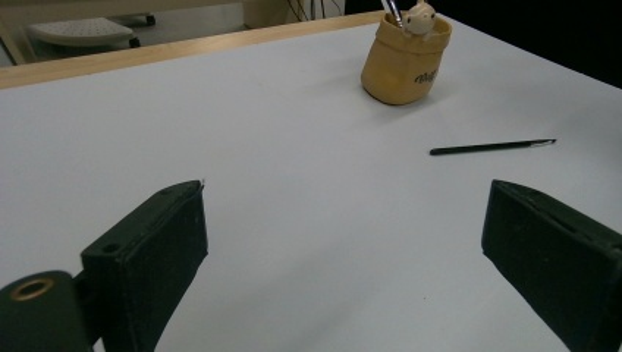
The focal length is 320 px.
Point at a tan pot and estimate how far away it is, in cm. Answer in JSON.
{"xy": [405, 59], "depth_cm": 31.6}
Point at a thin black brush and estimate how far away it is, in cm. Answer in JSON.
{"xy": [492, 147], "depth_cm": 31.0}
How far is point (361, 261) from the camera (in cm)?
20.8
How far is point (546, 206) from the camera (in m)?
0.076
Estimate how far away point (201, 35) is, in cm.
188.0
